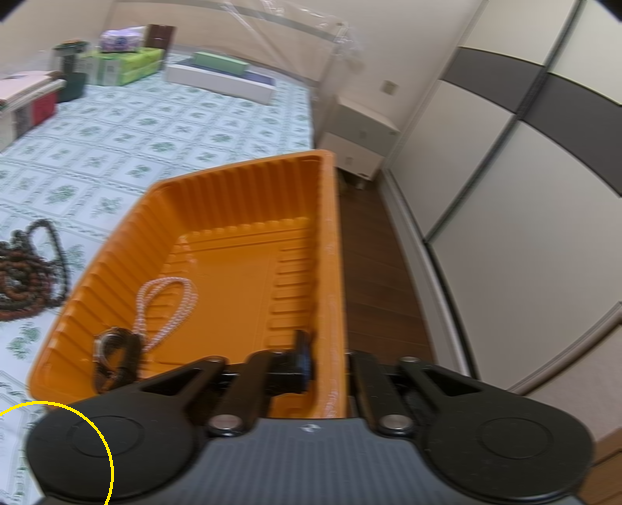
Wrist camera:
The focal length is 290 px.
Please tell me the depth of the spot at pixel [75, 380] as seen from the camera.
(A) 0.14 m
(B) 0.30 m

(A)

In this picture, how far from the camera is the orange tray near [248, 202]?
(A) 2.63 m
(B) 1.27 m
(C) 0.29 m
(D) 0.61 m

(C)

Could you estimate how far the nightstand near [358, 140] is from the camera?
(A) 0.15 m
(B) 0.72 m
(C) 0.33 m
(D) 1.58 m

(D)

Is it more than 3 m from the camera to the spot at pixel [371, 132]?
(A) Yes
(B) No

(B)

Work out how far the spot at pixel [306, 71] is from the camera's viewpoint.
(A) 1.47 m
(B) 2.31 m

(A)

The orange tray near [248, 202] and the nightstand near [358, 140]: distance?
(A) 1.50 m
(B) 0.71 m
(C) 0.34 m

(A)

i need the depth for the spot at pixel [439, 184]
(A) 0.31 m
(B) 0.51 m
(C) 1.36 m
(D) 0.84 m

(C)

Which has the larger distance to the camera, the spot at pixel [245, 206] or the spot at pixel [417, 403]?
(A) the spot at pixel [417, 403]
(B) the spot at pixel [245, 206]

(B)

